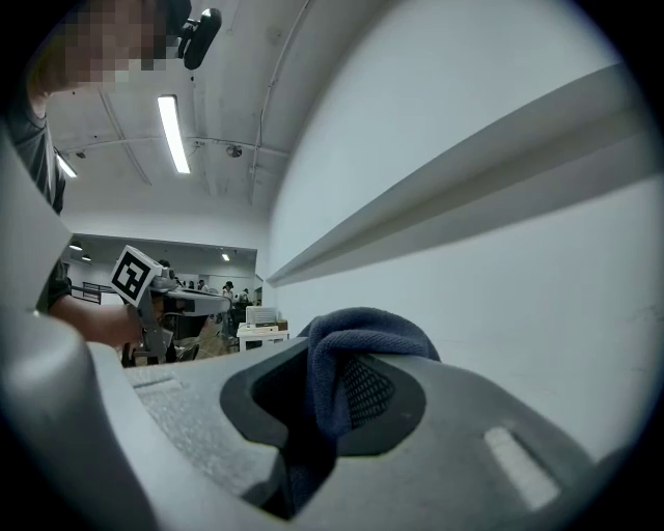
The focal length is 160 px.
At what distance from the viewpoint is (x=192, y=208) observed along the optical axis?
7.832ft

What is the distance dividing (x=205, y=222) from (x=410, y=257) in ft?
11.161

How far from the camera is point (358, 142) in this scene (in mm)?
533

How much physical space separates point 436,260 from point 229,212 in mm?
3436

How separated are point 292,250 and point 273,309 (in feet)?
4.075

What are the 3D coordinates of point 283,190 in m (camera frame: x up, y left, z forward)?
(0.921, 0.581, 1.831)

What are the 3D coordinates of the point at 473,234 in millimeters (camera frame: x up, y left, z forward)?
(75, -379, 326)

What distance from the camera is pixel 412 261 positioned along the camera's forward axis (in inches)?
19.50

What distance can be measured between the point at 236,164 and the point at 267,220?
4.084 ft

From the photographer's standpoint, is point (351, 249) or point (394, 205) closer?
point (394, 205)

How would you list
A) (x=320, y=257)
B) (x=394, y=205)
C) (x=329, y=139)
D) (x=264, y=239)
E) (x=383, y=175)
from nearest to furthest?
(x=383, y=175), (x=394, y=205), (x=329, y=139), (x=320, y=257), (x=264, y=239)

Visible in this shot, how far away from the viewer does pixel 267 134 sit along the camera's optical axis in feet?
5.123

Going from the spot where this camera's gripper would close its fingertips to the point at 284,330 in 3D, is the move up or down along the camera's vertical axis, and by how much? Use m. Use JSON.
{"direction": "down", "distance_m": 0.744}

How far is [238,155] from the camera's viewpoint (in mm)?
1561

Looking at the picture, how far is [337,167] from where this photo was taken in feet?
2.207

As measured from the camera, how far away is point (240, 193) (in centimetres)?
277.8

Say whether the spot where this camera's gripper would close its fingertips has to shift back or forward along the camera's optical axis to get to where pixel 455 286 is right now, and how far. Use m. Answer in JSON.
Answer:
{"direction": "forward", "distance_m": 0.257}

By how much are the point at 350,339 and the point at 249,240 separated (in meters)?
3.225

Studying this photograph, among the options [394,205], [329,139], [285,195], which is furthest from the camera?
[285,195]

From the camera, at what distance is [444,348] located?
365 mm

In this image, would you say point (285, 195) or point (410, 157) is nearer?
point (410, 157)

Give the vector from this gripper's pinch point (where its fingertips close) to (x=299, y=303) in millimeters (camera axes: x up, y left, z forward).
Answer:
(-332, 287, 1360)

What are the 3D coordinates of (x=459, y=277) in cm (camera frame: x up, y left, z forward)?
(-3.9, -35.4, 35.8)

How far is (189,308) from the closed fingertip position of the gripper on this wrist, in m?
0.219

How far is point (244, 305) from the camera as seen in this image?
101.09 inches

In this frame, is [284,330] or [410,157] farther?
[284,330]

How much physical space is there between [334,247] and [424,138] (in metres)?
0.697
